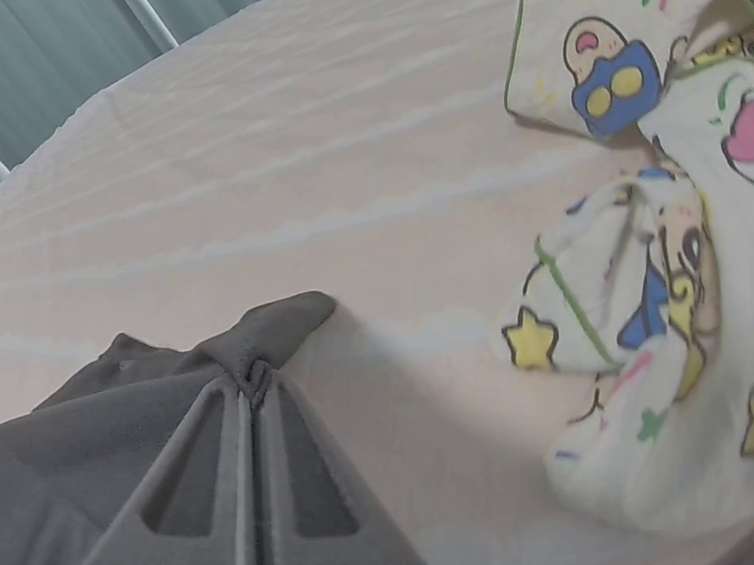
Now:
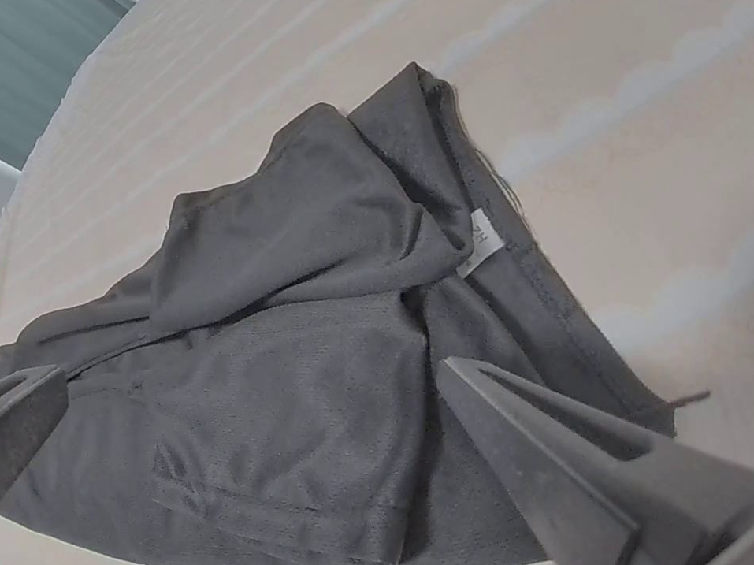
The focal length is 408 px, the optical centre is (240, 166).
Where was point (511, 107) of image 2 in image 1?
out of view
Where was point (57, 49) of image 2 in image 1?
[79, 66]
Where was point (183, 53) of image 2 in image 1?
[163, 202]
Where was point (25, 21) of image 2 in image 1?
[56, 28]
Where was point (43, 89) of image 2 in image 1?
[55, 102]
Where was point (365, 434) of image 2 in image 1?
out of view
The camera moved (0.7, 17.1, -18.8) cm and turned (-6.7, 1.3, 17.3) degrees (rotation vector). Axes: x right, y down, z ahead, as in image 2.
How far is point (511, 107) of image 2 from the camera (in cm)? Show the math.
Match in image 1: out of view, so can't triangulate
Depth by eye ≈ 16.1 cm
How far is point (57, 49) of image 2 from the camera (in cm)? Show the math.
Match in image 1: (79, 66)
Lens distortion: too large to triangulate
Depth by eye ≈ 188.6 cm
